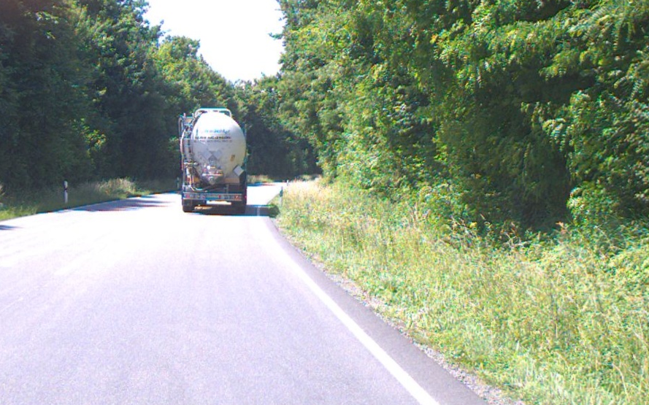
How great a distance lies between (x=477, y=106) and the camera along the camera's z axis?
75.6ft

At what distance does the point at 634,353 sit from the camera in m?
9.56

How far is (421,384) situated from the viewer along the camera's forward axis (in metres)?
8.95

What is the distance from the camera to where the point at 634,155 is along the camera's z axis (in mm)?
16432

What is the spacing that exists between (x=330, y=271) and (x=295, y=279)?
214cm

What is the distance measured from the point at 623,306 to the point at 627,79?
4.63 meters

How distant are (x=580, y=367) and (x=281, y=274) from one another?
29.7ft

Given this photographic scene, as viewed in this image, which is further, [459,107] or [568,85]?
[459,107]

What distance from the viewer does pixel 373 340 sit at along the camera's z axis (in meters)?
11.3

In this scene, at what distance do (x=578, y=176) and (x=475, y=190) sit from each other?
5.50 m

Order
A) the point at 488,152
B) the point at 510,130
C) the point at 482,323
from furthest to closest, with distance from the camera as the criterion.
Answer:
the point at 488,152 → the point at 510,130 → the point at 482,323

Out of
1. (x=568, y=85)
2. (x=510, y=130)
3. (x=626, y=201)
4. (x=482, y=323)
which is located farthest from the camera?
(x=510, y=130)

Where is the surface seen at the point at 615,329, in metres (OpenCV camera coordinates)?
(2.84, 1.18, 11.82)

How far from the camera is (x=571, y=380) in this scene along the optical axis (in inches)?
363

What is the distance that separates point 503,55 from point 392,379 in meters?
10.9

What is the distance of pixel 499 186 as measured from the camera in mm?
24409

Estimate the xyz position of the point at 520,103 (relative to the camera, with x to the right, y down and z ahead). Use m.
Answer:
(3.37, -1.62, 20.70)

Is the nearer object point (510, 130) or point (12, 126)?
point (510, 130)

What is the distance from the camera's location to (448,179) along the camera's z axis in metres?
29.2

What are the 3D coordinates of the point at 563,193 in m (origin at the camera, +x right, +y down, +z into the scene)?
(4.16, -0.15, 20.99)

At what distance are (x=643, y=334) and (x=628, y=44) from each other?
23.0 ft

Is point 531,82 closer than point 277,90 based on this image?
Yes

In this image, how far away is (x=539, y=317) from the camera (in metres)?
12.5
